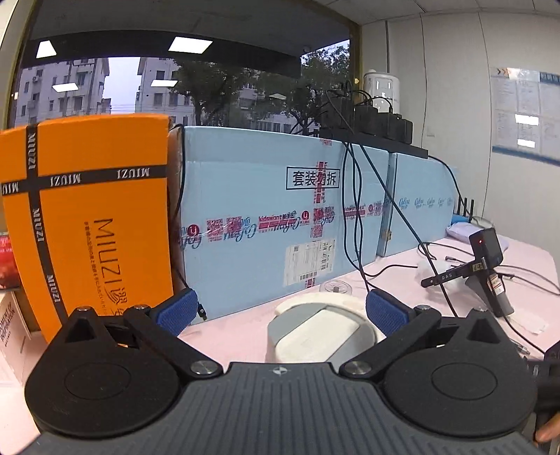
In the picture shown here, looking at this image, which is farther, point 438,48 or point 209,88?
point 209,88

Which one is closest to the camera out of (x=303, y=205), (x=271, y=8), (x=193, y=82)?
(x=303, y=205)

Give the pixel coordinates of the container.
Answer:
(320, 329)

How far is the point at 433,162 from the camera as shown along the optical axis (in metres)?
0.739

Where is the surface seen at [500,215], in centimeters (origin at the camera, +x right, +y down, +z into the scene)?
(190.5, -11.8, 168.1)

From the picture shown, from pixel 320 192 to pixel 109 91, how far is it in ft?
11.588

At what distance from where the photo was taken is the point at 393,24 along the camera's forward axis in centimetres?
210.5

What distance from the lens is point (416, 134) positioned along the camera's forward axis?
7.450ft

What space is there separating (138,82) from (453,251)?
3.734m

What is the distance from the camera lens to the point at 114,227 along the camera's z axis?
0.255 meters

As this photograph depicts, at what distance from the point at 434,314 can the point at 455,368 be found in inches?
1.41

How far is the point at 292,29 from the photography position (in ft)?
8.755

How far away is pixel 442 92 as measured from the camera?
1922 millimetres

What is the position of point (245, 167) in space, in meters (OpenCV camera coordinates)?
(-0.051, -0.089, 0.370)

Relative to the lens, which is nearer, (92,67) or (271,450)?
(271,450)

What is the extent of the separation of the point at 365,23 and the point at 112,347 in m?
3.599

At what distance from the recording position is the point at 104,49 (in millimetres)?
2197

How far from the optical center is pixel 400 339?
7.3 centimetres
